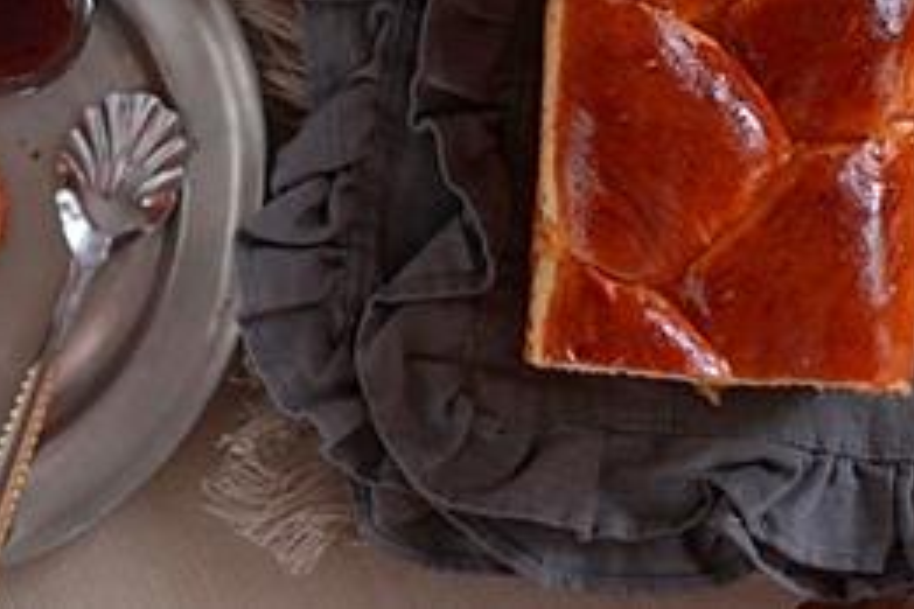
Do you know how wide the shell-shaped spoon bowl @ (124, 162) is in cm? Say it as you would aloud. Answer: Three centimetres.
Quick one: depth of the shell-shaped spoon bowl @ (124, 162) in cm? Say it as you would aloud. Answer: Ninety-seven centimetres.
